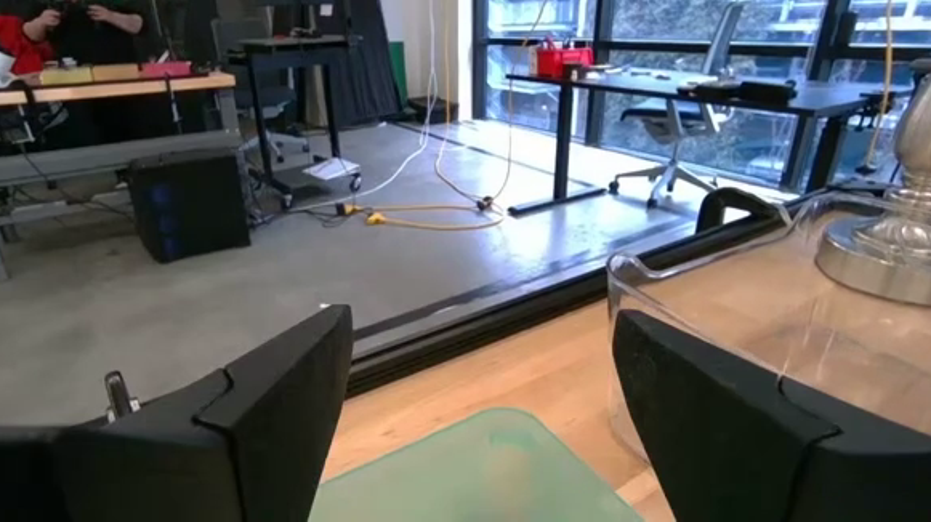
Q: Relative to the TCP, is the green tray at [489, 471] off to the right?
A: yes
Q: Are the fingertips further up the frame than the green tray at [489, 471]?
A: Yes.
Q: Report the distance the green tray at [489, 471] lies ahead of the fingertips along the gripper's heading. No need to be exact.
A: 0.08 metres or so.
